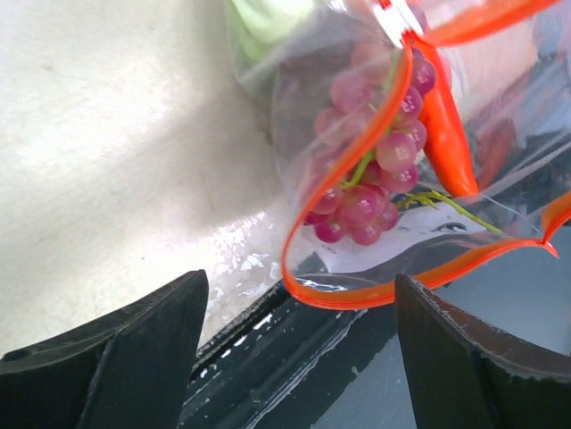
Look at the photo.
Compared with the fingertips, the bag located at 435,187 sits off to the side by 78 mm to the right.
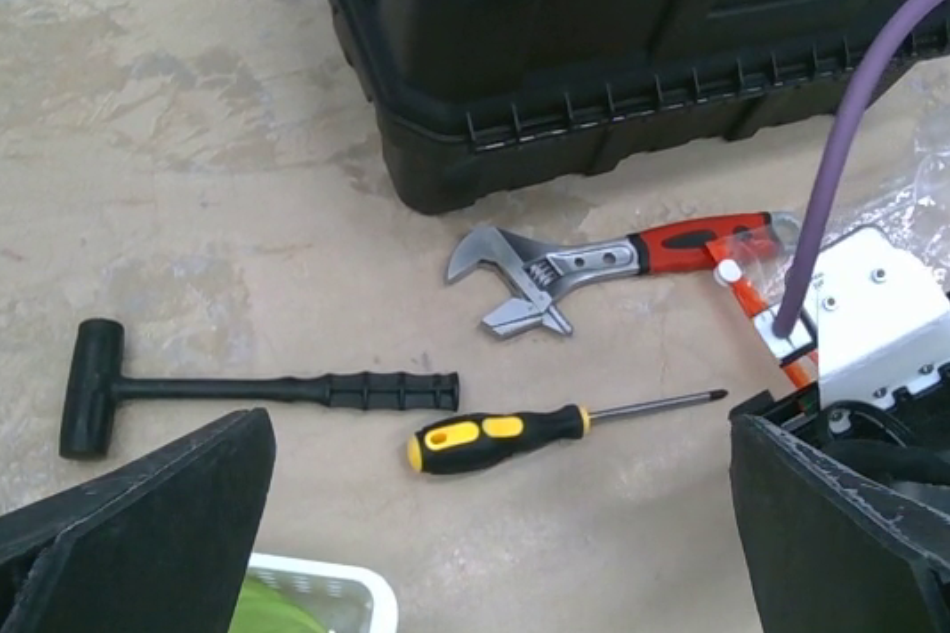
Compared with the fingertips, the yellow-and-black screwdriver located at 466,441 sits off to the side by 30 mm to the left.
